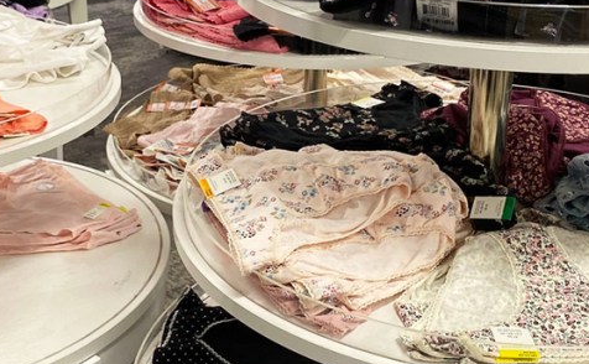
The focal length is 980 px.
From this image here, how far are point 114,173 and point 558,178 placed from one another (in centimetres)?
121

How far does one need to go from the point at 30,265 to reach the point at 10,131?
368mm

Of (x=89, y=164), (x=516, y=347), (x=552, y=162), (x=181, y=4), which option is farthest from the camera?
(x=89, y=164)

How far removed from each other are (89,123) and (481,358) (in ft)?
2.84

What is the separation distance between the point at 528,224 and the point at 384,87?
818 millimetres

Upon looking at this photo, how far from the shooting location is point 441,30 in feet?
3.99

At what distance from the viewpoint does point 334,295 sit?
1.23 meters

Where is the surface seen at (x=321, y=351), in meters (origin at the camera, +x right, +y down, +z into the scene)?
(0.03, 0.20, 1.18)

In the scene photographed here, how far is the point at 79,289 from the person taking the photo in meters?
1.77

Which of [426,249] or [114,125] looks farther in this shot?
[114,125]

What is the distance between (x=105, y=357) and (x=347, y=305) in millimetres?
587

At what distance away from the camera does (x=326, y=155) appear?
155cm

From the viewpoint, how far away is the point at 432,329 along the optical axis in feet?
3.89

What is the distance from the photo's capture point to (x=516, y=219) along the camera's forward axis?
4.79ft

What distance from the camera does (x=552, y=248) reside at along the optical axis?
1.35m

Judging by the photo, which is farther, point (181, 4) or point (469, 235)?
point (181, 4)

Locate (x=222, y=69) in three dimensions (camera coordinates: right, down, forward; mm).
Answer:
(-221, -339, 3004)

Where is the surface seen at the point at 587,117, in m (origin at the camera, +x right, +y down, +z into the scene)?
(0.55, -0.12, 1.90)

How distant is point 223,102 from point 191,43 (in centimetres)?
42

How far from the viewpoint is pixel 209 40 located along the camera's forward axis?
2.42 m

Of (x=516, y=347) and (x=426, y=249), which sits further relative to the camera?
(x=426, y=249)

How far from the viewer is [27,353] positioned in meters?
1.55

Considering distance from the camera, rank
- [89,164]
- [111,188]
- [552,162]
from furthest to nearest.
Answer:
[89,164]
[111,188]
[552,162]
